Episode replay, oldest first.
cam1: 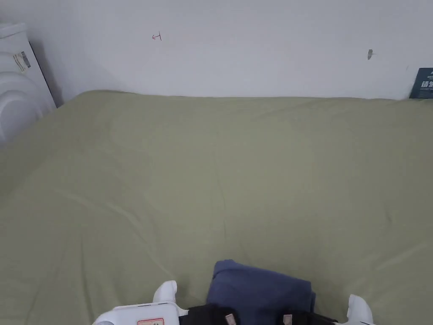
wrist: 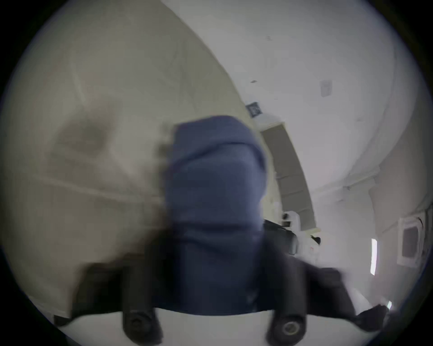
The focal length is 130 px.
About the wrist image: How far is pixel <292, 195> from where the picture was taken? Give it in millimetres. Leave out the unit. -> 951
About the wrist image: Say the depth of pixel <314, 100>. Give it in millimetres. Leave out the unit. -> 968
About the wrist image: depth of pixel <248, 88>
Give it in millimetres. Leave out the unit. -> 954
